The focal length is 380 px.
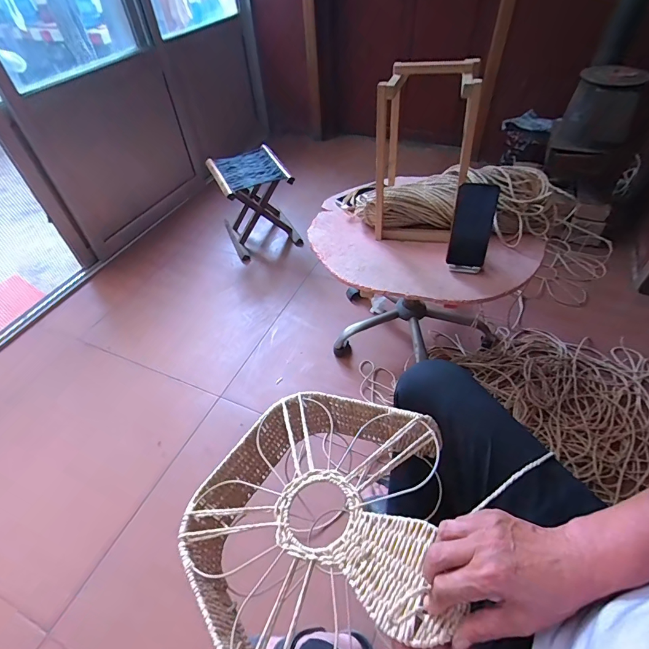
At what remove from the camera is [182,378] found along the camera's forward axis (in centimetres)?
117.0

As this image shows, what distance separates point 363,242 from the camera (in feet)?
2.99

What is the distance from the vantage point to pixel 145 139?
160.5 centimetres

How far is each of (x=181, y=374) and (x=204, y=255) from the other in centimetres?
55.4

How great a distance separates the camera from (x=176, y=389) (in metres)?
1.14

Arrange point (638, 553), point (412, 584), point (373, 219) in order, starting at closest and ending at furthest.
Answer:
point (638, 553)
point (412, 584)
point (373, 219)

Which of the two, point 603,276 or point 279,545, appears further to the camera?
point 603,276

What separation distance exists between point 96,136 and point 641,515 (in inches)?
73.12

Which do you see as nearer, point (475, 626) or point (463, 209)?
point (475, 626)

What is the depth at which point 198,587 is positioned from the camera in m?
0.45

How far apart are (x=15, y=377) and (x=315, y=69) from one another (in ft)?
5.83

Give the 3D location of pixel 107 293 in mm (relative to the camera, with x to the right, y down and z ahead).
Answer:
(-799, -115, 1418)

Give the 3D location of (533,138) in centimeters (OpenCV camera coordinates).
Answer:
(87.0, -77.5, 160.3)

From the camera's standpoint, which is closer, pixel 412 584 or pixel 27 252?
pixel 412 584

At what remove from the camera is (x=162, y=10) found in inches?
61.93

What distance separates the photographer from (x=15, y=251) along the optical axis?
6.242ft

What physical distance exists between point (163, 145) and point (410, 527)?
1761 mm

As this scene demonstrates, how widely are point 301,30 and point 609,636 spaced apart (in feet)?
6.99

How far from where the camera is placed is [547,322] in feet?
4.03

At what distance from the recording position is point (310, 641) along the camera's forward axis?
630mm

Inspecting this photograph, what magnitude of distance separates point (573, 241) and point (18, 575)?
190.6 centimetres

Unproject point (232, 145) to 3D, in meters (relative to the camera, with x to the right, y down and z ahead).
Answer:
(-0.489, -0.954, 2.046)

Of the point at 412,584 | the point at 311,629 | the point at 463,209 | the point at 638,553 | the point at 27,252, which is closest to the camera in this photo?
the point at 638,553
